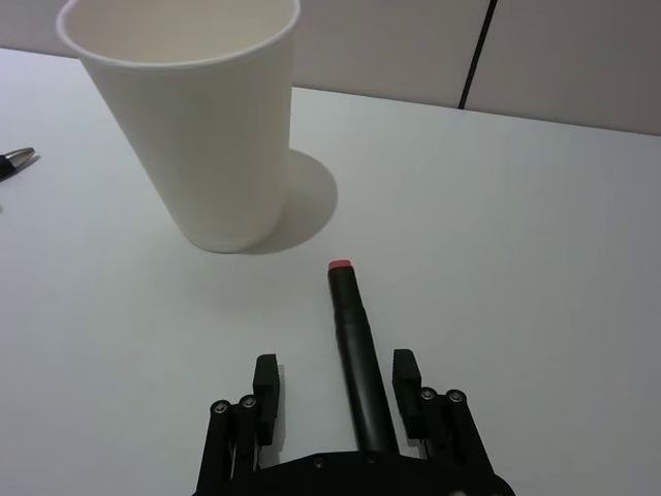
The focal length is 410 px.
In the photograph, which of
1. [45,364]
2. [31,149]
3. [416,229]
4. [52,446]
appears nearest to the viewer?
[52,446]

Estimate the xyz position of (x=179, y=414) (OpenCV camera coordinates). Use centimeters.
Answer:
(-6.8, 7.6, 18.5)

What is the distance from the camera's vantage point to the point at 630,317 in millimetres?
218

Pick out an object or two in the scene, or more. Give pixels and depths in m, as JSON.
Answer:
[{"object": "pen", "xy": [356, 346], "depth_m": 0.183}]

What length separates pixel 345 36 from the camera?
30.7 cm

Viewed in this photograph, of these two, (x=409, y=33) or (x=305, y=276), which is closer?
(x=305, y=276)

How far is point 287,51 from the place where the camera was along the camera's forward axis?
0.167 metres

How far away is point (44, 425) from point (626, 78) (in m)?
0.416

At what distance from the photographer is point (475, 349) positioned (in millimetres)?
204

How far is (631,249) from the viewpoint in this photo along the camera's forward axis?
23.7cm

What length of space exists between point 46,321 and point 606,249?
314 millimetres

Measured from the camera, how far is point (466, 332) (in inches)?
8.22

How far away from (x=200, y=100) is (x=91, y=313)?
0.131 m

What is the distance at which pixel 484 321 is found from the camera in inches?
8.37

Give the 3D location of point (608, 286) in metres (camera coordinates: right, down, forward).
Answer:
(0.157, 0.021, 0.226)

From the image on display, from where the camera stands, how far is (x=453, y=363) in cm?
19.9

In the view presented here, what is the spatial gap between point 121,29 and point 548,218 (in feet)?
0.831

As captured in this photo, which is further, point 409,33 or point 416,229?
point 409,33
